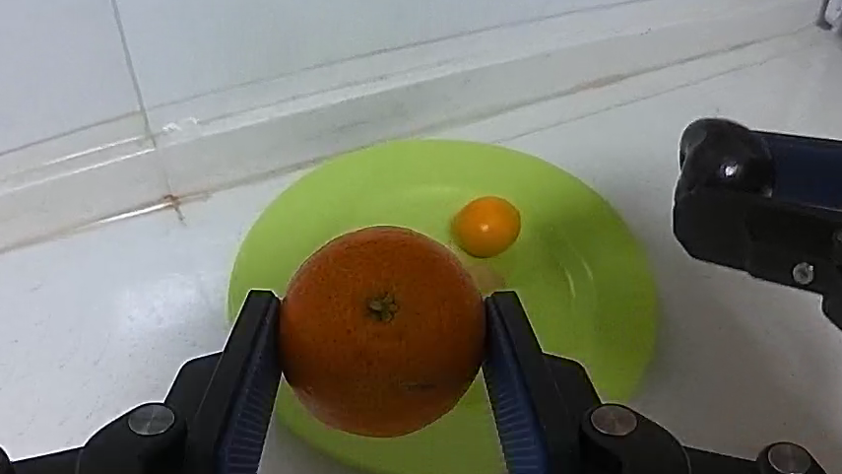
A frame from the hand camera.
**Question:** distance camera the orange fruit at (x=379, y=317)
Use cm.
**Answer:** 9.5 centimetres

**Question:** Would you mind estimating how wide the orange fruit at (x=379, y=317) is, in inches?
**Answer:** 1.4 inches

